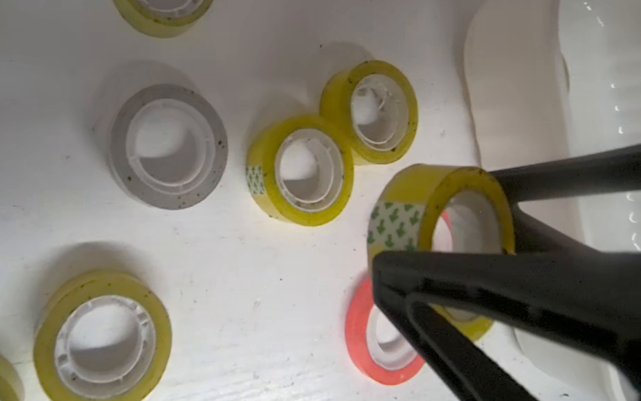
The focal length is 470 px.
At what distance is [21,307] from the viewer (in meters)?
0.17

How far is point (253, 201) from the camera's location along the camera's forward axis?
0.22m

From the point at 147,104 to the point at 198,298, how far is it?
0.268 feet

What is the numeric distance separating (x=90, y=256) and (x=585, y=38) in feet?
1.11

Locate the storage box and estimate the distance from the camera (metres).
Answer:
(627, 55), 0.338 metres

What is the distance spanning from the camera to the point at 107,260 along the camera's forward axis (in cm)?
18.4

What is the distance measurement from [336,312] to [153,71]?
5.47 inches

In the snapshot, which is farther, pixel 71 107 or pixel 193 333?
pixel 193 333

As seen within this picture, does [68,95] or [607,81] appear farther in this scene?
[607,81]

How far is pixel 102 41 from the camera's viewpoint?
18.0cm

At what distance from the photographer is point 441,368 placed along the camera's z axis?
11.7 cm

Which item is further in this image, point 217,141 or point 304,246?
point 304,246

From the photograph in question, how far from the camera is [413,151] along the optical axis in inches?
10.46

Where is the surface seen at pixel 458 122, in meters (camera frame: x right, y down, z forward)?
(0.079, -0.044, 0.282)

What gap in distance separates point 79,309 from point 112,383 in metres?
0.03

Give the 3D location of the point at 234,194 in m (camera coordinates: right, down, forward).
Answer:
(-0.040, -0.003, 0.212)

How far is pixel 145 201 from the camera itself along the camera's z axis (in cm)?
17.4

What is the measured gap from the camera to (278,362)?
0.23m
